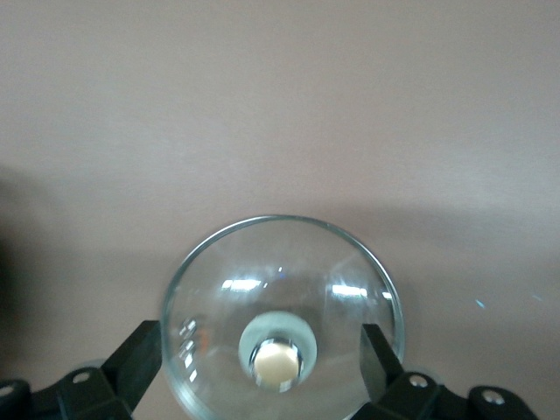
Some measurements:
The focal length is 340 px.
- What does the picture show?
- A clear glass lid with a shiny central knob sits between black gripper fingers over a plain beige surface.
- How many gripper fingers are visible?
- There are two gripper fingers visible.
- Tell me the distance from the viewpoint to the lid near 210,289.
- 340 millimeters.
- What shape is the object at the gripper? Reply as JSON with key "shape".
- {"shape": "round"}
